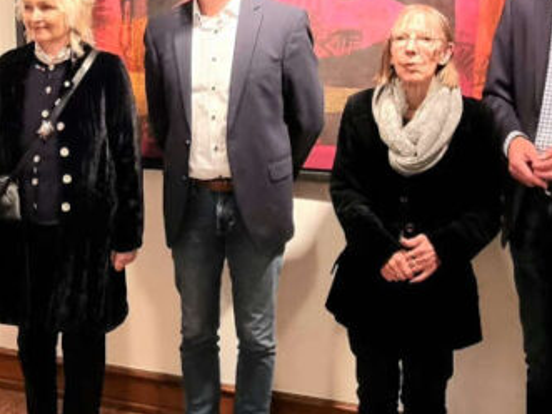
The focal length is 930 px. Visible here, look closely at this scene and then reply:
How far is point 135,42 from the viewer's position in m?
3.13

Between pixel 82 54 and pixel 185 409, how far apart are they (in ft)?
3.72

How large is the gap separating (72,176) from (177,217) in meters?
0.32

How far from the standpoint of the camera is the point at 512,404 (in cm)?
301

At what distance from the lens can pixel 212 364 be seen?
2.84m

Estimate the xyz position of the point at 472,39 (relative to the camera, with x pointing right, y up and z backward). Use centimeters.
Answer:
(57, 49, -283)

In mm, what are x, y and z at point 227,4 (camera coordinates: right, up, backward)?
(-136, 560, -2593)

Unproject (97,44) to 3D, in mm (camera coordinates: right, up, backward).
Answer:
(-616, 563, -3184)

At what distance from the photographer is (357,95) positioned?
2529mm

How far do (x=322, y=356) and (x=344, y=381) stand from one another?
11 cm

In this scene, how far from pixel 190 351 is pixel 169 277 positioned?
1.66 ft

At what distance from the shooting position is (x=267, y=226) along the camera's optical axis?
8.53 feet

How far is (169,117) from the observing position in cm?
268

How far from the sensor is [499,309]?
2.96 m

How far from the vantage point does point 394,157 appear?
2.39 m

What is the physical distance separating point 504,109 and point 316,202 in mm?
791

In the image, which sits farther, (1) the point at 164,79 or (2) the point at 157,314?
(2) the point at 157,314

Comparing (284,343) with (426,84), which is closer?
(426,84)

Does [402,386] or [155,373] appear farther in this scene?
[155,373]

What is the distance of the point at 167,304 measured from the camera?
3290 mm

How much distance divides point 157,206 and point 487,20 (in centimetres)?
122
